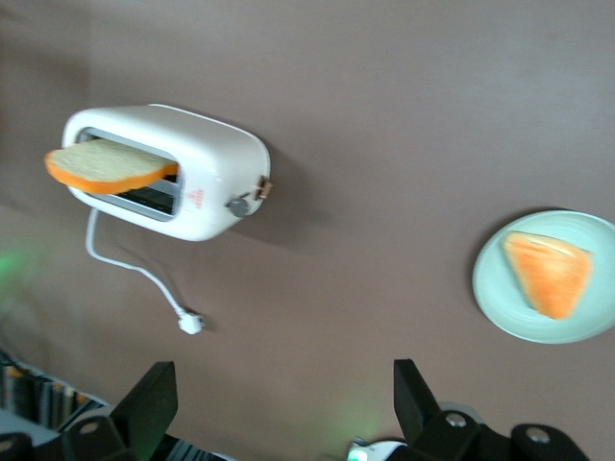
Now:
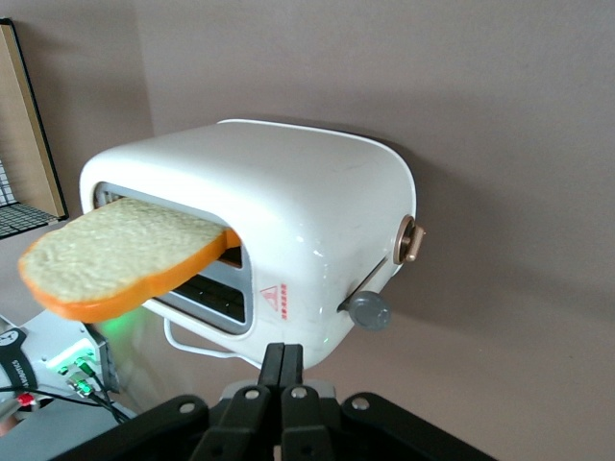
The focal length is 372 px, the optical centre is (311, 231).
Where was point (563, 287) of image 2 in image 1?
[335, 220]
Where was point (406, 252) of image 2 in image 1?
[260, 193]
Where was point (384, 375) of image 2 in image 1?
[242, 280]
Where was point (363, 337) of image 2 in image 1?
[231, 255]
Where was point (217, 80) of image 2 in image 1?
[151, 76]
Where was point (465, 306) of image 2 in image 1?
[290, 232]
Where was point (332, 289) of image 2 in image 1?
[224, 196]
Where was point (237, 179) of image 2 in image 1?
[181, 137]
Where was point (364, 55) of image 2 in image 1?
[248, 85]
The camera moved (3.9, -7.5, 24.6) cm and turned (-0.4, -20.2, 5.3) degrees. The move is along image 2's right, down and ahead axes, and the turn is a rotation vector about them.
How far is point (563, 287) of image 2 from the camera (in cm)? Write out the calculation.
In image 1: (335, 220)
Lens distortion: small
Without the rotation = (335, 220) rotated by (0.4, 20.2, -5.3) degrees = (474, 207)
Parallax in x = 474 - 563 = -89 px
Pixels from centre = 474 - 311 = 163 px
Depth = (focal length * move right - pixels from centre * move ahead) / parallax = (372 * 3.9 - 163 * 24.6) / (-89) = (1450.8 - 4009.8) / (-89) = -2559 / (-89) = 28.8 cm
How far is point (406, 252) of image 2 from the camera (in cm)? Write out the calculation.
In image 1: (260, 193)
Lens distortion: small
Without the rotation = (260, 193) rotated by (0.4, 20.2, -5.3) degrees = (389, 189)
Parallax in y = 189 - 252 = -63 px
Pixels from centre = 189 - 231 = -42 px
Depth = (focal length * move down - pixels from centre * move ahead) / parallax = (372 * (-7.5) - (-42) * 24.6) / (-63) = (-2790 - (-1033.2)) / (-63) = -1756.8 / (-63) = 27.9 cm
